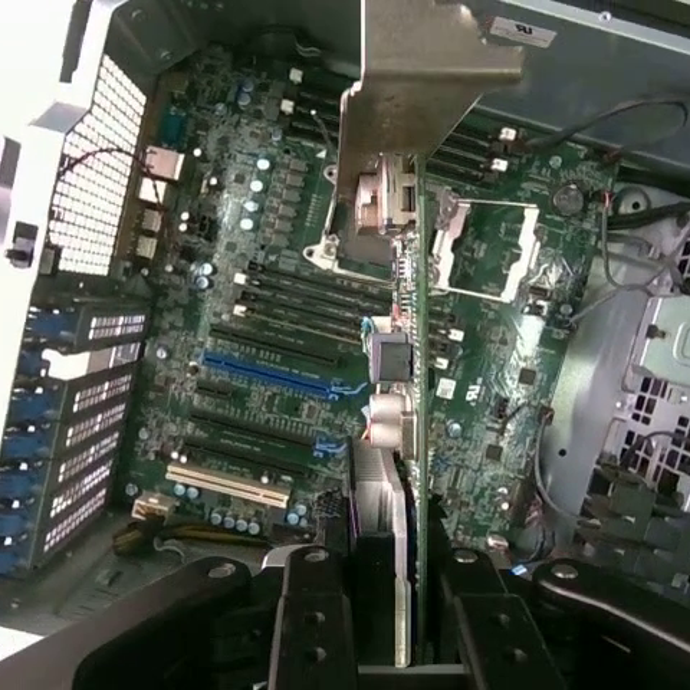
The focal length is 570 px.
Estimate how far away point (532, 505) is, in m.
0.40
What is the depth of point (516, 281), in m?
0.34
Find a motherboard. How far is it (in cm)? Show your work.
Position in the image: (269, 293)
Opposite edges: (124, 266), (558, 369)
Span in pixels = √((558 - 124)² + (369 - 266)²) = 446 px
Real span ≈ 30.2 cm
Depth = focal length · real span / span in pixels = 570 · 30.2 / 446 = 38.6 cm
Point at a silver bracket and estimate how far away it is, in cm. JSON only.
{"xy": [429, 65], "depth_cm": 8.6}
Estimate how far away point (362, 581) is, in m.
0.12
